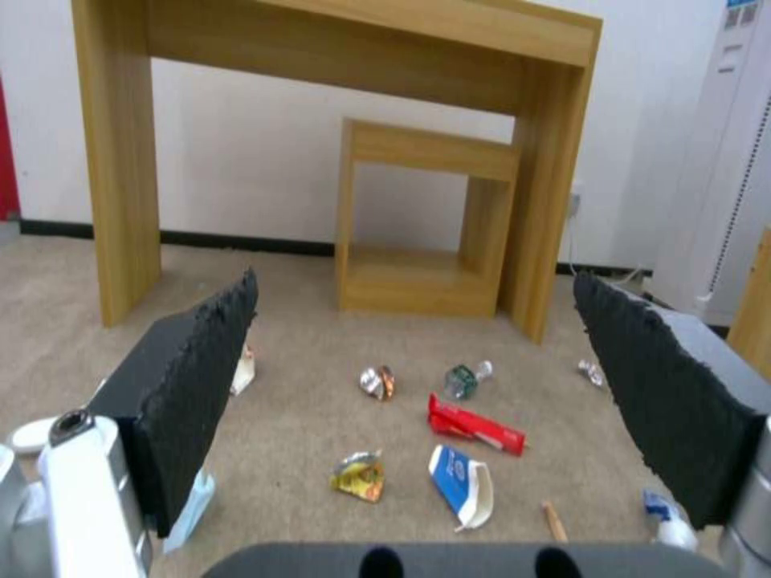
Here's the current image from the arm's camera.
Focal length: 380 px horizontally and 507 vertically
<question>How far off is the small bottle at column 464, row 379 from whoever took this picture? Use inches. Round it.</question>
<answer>~39 inches</answer>
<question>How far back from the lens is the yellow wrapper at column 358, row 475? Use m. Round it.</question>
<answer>~0.70 metres</answer>
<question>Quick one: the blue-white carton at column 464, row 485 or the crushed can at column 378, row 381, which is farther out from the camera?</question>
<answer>the crushed can</answer>
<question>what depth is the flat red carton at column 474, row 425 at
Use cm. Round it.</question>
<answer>~85 centimetres</answer>
